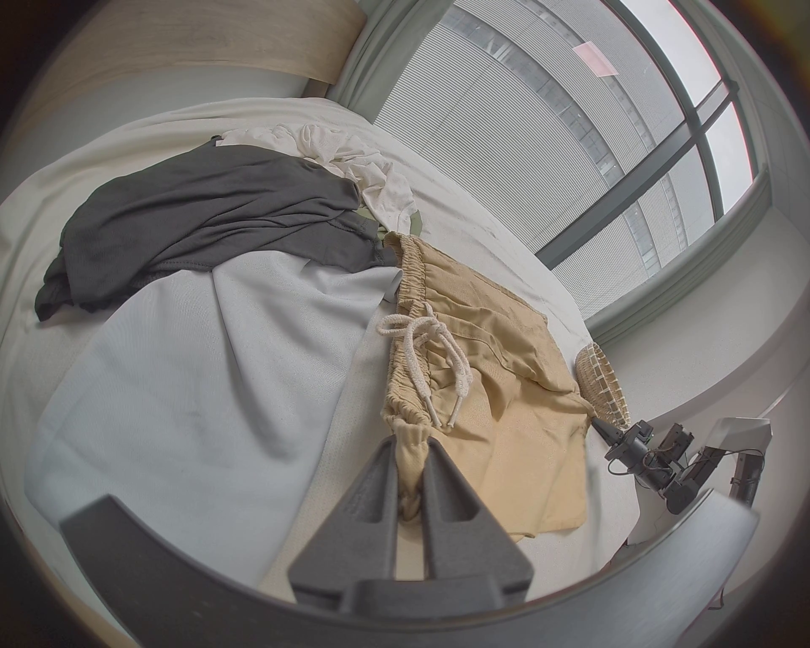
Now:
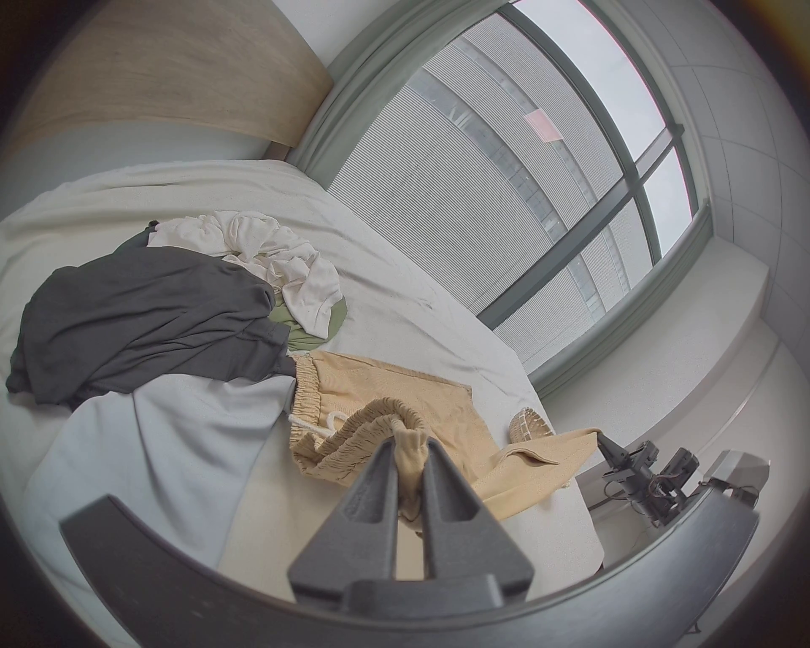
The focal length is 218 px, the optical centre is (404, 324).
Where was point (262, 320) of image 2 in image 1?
[352, 213]
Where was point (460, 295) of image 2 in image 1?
[516, 233]
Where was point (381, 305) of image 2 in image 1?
[452, 225]
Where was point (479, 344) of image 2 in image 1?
[541, 278]
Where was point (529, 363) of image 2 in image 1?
[584, 311]
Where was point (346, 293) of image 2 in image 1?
[419, 208]
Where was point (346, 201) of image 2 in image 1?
[394, 134]
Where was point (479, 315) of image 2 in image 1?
[536, 254]
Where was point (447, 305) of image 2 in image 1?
[508, 237]
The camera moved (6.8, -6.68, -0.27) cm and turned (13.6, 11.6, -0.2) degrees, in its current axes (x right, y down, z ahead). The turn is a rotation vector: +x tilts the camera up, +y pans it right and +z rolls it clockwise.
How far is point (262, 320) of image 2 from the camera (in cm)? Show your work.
In image 1: (352, 213)
Lens distortion: too large to triangulate
Depth by eye ≈ 23.8 cm
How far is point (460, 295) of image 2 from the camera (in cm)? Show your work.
In image 1: (516, 233)
Lens distortion: too large to triangulate
Depth by eye ≈ 145.8 cm
